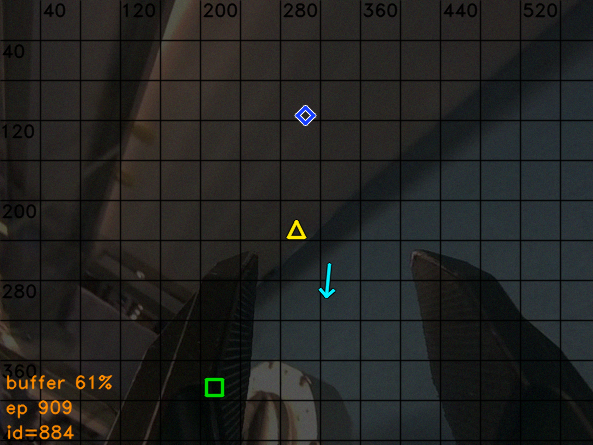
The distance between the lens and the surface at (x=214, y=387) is 62 millimetres.
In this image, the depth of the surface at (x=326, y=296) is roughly 522 millimetres.
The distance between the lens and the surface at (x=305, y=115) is 615 millimetres.
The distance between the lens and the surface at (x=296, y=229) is 790 millimetres.
